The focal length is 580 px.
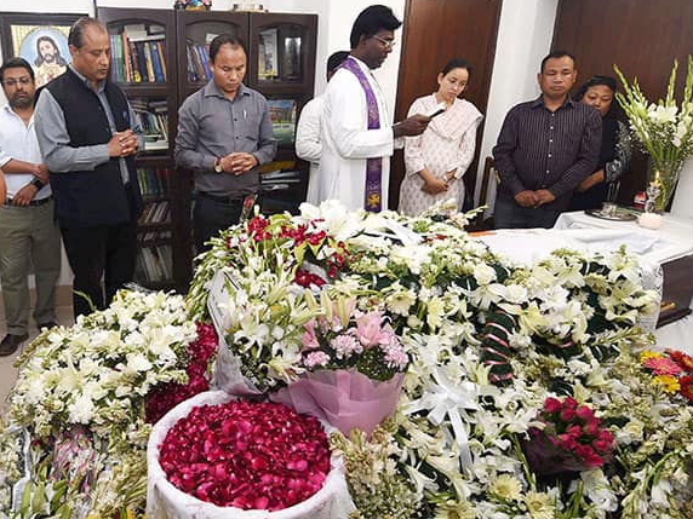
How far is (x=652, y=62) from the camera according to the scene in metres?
3.76

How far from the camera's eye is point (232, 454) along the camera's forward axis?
1.09 m

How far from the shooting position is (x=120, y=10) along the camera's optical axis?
3.31 m

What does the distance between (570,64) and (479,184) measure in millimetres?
1243

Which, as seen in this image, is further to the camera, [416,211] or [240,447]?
[416,211]

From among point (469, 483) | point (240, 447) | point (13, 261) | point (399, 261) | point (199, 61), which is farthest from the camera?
point (199, 61)

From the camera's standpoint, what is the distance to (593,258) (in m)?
1.84

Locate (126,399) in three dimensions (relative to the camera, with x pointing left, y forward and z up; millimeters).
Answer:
(540, 1346, -345)

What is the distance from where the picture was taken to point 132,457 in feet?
4.08

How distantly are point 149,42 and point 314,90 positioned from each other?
3.67 feet

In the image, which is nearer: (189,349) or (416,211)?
(189,349)

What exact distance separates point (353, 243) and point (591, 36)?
312cm

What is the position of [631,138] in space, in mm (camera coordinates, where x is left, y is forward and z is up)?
(-1521, 3561, 647)

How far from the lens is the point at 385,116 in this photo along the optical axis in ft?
10.1

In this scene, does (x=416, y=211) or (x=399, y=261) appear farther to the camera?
(x=416, y=211)

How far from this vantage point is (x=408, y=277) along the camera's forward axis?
1.61 meters

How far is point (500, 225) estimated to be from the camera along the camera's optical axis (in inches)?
147

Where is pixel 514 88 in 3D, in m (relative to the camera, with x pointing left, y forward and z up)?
(-1.14, 4.48, 1.19)

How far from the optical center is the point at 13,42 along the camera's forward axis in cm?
319

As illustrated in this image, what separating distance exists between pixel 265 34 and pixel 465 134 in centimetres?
142

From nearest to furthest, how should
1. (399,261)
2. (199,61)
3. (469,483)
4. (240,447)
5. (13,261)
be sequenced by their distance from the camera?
1. (240,447)
2. (469,483)
3. (399,261)
4. (13,261)
5. (199,61)

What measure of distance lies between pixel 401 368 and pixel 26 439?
0.99m

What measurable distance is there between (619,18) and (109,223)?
3242 millimetres
